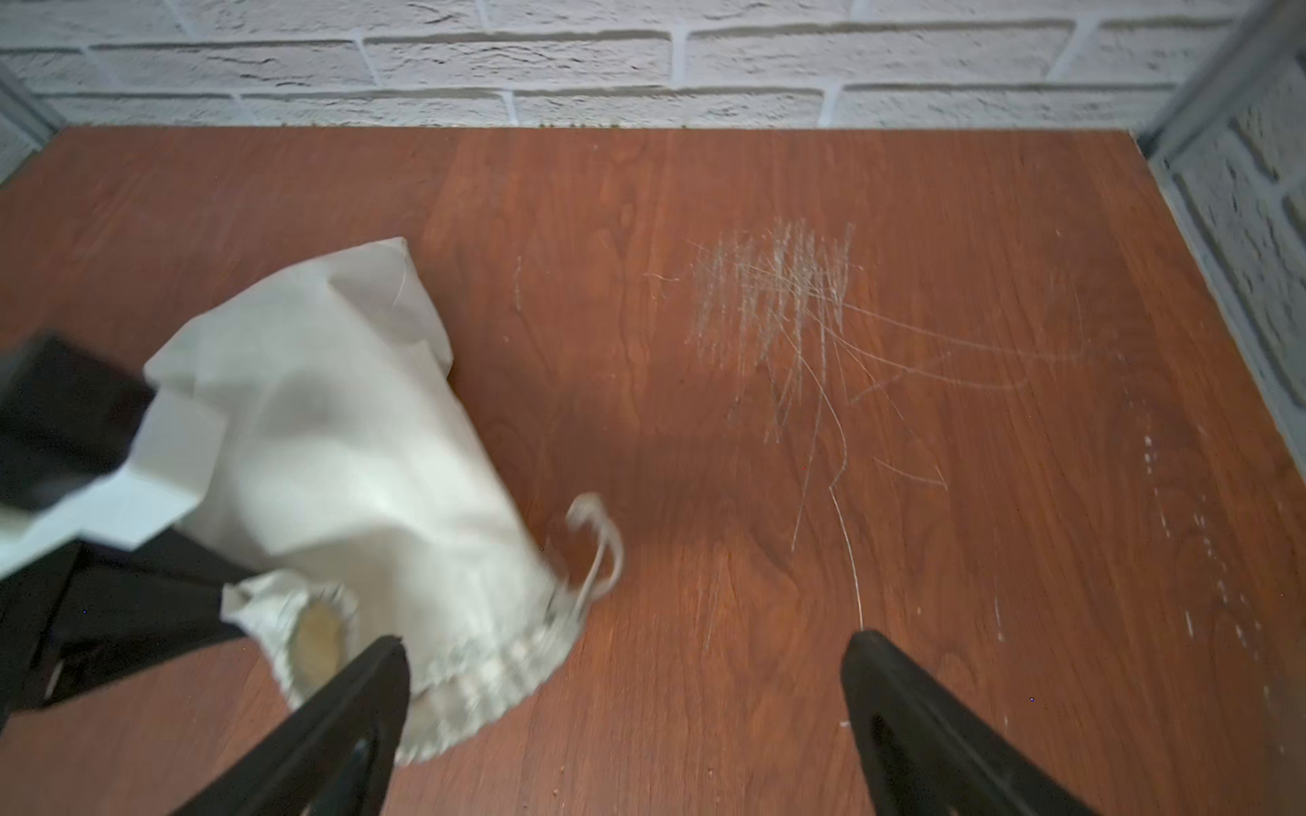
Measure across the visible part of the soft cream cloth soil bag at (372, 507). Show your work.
Physical size ≈ 26.3 cm
Edges: (220, 306), (518, 701)
Size in the image = √((518 − 220)² + (701 − 306)²) = 495 px
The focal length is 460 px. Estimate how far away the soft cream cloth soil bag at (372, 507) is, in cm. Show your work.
Depth = focal length × physical size ÷ size in the image = 460 × 26.3 ÷ 495 = 24.4 cm
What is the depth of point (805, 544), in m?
0.272
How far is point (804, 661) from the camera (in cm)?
24.6
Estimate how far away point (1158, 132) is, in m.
0.393
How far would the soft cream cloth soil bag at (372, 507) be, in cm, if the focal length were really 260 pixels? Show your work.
Depth = focal length × physical size ÷ size in the image = 260 × 26.3 ÷ 495 = 13.8 cm
